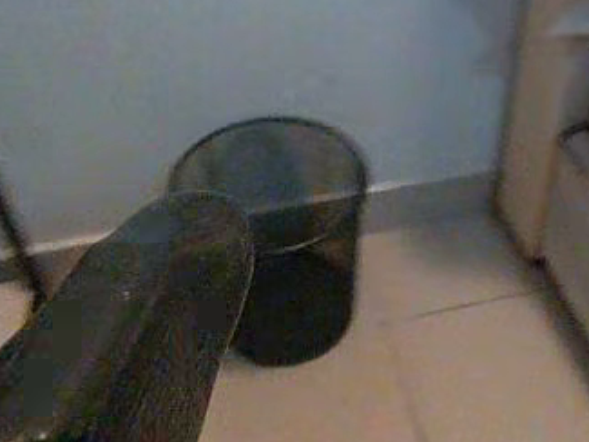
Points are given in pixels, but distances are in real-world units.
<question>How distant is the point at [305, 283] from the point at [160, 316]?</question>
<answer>0.899 metres.</answer>
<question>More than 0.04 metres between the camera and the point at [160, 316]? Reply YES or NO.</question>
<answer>YES.</answer>
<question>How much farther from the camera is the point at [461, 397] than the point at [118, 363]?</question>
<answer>0.912 metres.</answer>
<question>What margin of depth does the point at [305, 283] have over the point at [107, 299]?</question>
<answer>0.896 metres.</answer>
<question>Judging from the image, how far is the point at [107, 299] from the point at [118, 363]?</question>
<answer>0.008 metres.</answer>
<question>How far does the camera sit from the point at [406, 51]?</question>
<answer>1.002 metres.</answer>
